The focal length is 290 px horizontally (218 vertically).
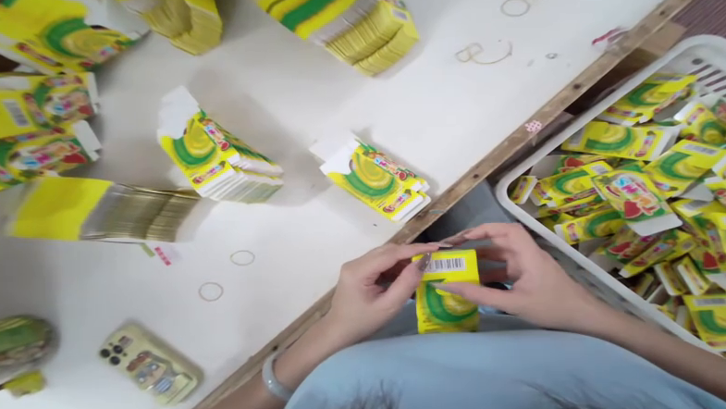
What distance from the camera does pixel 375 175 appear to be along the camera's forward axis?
36.9cm

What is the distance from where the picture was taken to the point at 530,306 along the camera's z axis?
0.219 meters

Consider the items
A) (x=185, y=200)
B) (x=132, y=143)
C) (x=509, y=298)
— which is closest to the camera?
(x=509, y=298)

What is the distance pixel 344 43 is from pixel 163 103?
0.243 meters

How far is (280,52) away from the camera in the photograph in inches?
16.41

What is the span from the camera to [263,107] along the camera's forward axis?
425mm

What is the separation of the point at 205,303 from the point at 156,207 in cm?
19.0

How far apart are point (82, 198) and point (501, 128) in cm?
53.1

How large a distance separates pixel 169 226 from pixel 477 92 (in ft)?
1.557

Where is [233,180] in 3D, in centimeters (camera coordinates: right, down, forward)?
(-14.3, -3.6, 34.0)

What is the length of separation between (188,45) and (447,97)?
1.182 ft

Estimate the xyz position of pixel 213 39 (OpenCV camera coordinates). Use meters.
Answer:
(-0.201, -0.297, 0.418)

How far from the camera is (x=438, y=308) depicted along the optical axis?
245mm

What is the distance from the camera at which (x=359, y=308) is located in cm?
23.9

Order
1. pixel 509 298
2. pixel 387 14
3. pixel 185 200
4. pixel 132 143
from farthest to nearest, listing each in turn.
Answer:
pixel 132 143 → pixel 185 200 → pixel 387 14 → pixel 509 298

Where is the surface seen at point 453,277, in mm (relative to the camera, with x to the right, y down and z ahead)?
(78, 82, 246)

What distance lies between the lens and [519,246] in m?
0.225

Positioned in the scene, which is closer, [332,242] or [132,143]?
[332,242]

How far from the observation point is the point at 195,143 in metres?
0.361

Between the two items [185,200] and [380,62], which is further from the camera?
[185,200]

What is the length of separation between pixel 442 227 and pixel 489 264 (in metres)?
0.125

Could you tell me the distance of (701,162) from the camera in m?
0.358

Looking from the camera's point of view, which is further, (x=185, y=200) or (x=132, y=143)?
(x=132, y=143)
